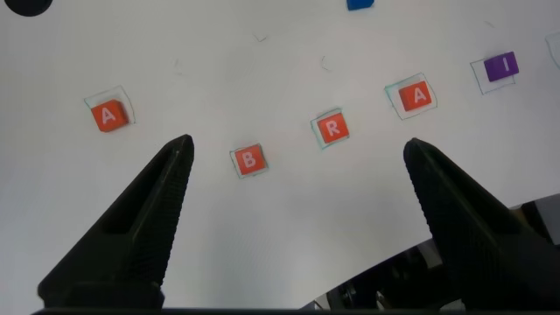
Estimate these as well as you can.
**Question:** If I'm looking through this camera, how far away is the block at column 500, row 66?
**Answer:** ~359 millimetres

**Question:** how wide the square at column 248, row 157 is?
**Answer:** ~36 millimetres

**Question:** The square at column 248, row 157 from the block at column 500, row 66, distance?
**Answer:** ~343 millimetres

